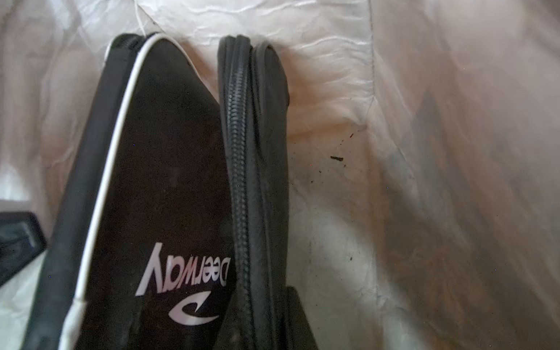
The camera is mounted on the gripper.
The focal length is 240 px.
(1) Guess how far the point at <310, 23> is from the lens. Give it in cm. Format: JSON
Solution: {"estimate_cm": 12.2}
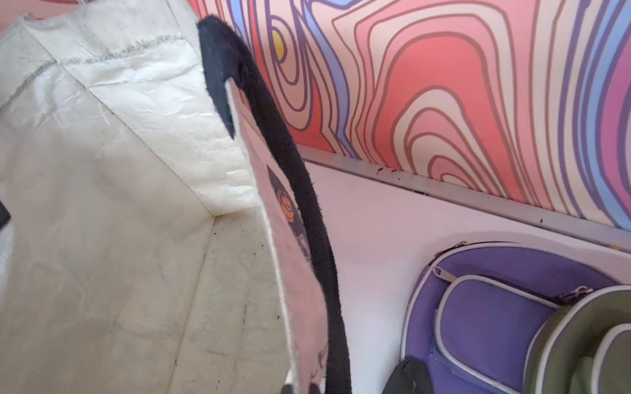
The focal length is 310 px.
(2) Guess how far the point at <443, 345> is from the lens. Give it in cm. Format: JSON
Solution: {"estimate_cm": 25.3}
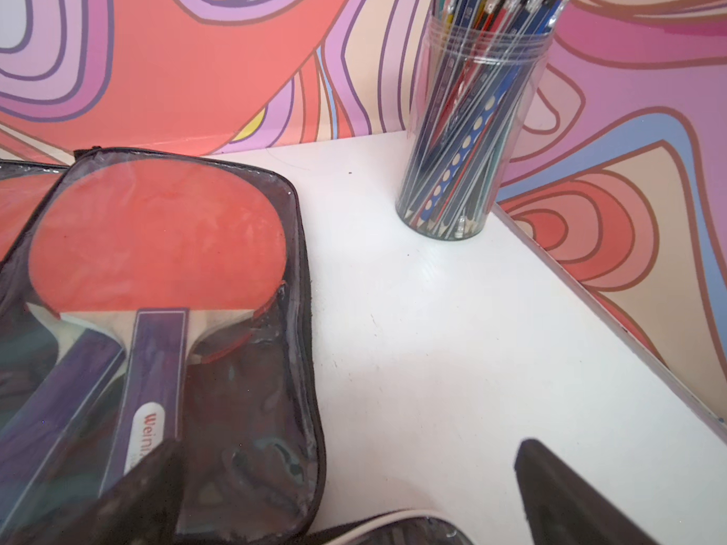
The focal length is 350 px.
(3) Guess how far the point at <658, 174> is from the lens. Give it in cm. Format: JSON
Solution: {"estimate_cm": 28.5}
